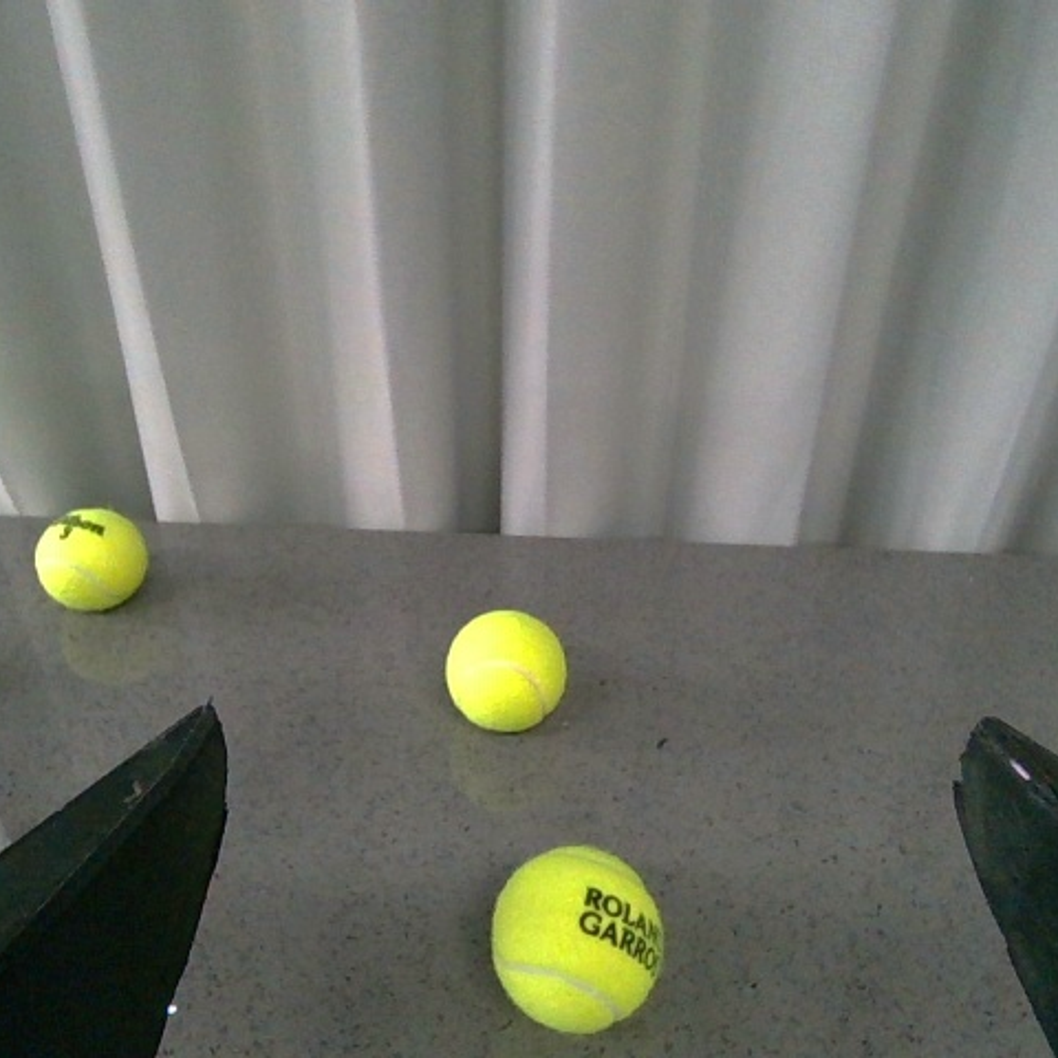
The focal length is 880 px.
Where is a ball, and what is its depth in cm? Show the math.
Position in the image: (576, 931)
Opposite edges: (499, 978), (653, 901)
Span in pixels = sqrt((653 - 499)^2 + (978 - 901)^2) = 172 px
Actual span ≈ 6.6 cm
Distance = focal length * actual span / span in pixels = 880 * 6.6 / 172 = 33.8 cm
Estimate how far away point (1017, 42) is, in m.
0.529
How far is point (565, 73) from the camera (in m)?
0.520
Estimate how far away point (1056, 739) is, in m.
0.509
